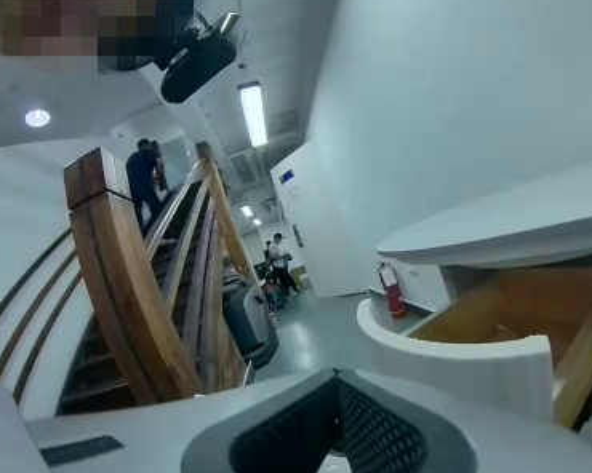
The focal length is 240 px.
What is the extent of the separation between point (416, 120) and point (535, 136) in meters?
0.581

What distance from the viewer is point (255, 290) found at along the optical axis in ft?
7.231

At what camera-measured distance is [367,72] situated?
1210 mm

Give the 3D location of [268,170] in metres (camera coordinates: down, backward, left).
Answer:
(-1.158, -4.241, 0.504)

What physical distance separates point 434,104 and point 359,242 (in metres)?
1.744

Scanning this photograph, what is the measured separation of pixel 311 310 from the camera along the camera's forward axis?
2.982 m

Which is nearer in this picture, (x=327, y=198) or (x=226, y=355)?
(x=226, y=355)

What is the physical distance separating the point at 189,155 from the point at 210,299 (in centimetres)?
617.7

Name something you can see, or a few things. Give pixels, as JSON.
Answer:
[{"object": "open drawer", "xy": [466, 350]}]

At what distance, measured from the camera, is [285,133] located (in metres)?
3.180

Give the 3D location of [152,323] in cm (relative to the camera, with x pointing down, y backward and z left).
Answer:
(23.4, -62.9, 41.0)

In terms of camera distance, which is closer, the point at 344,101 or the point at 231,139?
the point at 344,101

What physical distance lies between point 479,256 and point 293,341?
2.309 meters

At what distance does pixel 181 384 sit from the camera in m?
0.616

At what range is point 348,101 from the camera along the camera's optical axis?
1580mm

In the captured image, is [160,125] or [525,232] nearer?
[525,232]

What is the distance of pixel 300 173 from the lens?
3064mm

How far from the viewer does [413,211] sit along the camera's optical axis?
1.255 metres
